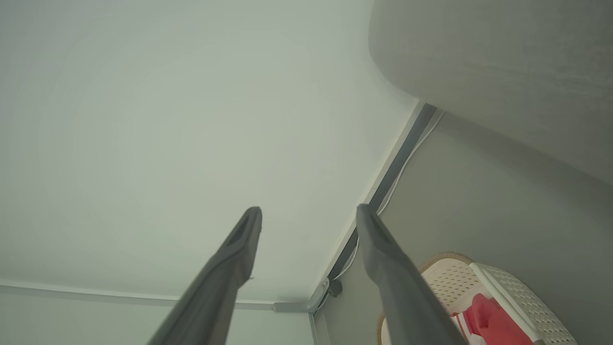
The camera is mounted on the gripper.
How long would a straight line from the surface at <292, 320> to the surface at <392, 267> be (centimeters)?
Approximately 107.7 cm.
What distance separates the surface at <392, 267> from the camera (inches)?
Somewhere near 2.9 in.
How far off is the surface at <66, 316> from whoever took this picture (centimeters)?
Estimated at 74.8 cm.
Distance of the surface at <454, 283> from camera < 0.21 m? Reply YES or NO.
NO
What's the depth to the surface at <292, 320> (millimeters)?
Depth: 1004 mm.
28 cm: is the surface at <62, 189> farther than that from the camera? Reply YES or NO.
YES
